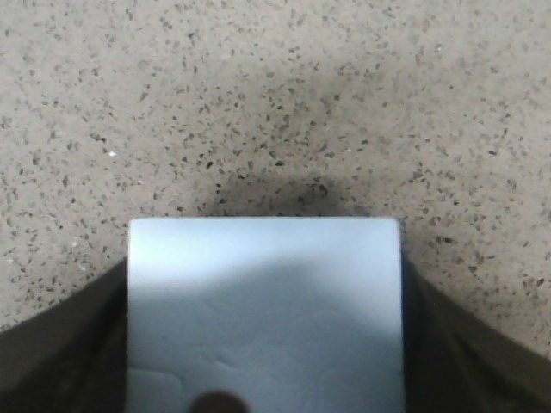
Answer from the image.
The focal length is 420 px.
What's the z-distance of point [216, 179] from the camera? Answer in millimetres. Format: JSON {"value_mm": 152}
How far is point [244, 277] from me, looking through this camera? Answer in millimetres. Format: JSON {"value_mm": 90}
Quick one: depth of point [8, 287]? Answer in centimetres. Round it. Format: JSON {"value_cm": 15}
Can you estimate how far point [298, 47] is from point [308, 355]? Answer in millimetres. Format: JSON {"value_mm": 112}
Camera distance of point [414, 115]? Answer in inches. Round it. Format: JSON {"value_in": 6}
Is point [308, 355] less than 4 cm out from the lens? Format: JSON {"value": false}
